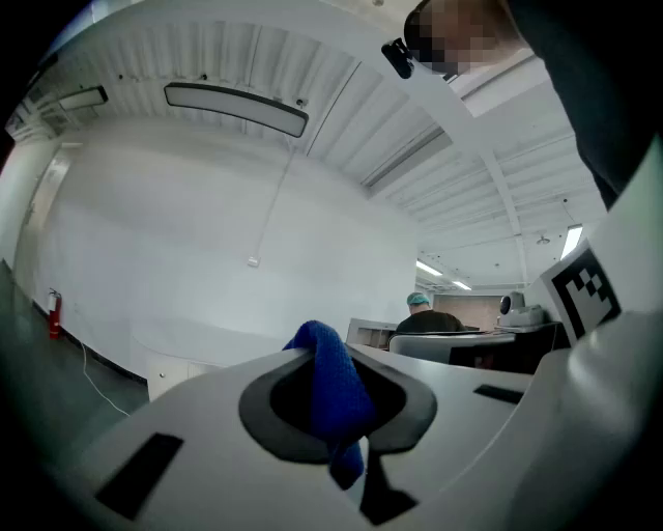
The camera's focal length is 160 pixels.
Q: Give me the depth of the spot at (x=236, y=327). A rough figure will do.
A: It's 1.07 m away.
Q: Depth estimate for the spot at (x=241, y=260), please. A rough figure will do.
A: The depth is 1.14 m.
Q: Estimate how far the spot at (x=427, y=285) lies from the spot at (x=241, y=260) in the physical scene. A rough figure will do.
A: roughly 5.17 m
